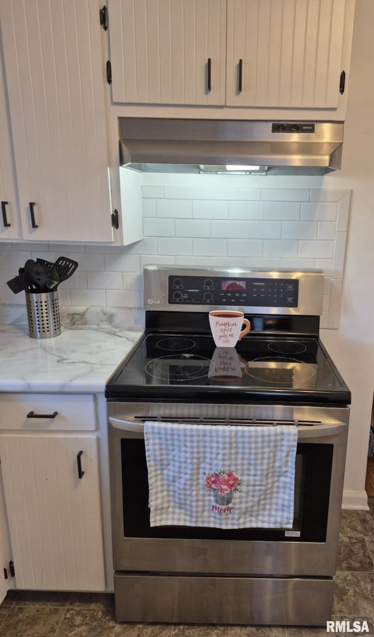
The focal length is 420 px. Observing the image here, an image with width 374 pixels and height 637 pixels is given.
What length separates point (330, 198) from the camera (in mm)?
1789

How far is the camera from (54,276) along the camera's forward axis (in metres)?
1.71

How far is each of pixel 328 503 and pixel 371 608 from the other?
0.58 meters

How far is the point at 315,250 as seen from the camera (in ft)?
6.05

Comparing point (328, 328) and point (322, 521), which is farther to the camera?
point (328, 328)

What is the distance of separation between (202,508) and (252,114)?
1308mm

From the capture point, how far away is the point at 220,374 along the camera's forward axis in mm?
1403

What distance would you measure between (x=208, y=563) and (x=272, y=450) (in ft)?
1.64

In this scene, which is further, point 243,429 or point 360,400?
point 360,400

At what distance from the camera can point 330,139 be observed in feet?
4.68

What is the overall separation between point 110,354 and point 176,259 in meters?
0.55

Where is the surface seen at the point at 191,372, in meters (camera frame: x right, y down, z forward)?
(0.01, 0.18, 1.43)

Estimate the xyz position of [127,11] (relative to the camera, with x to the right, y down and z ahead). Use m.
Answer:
(-0.19, -0.99, 1.37)

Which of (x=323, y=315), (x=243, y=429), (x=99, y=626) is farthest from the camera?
(x=323, y=315)

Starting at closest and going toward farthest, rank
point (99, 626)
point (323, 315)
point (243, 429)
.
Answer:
point (243, 429) → point (99, 626) → point (323, 315)

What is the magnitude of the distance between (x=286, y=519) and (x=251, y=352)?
60cm

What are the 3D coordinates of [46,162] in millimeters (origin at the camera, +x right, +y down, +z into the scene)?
(-501, -557, 1511)

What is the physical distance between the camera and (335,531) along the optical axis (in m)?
1.38

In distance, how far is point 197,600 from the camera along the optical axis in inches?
58.6

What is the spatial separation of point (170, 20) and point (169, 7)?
3cm

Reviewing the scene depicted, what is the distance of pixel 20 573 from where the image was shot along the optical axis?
1.53 m

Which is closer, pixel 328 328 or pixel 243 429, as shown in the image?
pixel 243 429

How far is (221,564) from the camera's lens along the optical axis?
1437 millimetres
